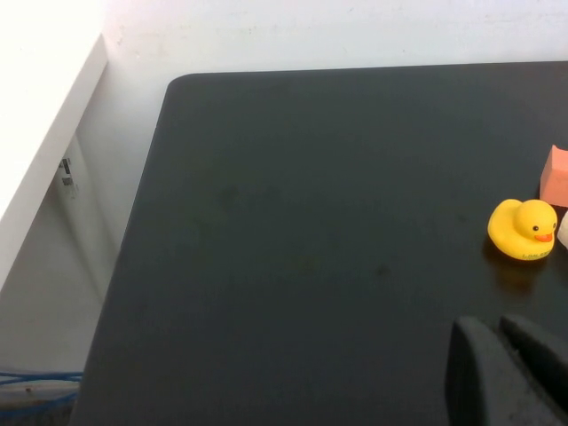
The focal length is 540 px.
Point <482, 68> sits 27 in from the camera.
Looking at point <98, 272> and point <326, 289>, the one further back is point <98, 272>.
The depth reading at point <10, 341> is 40 in.
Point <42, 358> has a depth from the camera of 42 in.
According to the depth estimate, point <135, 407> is 13 in from the camera.
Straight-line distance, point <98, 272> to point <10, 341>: 13 in.
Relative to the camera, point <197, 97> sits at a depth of 25 in.
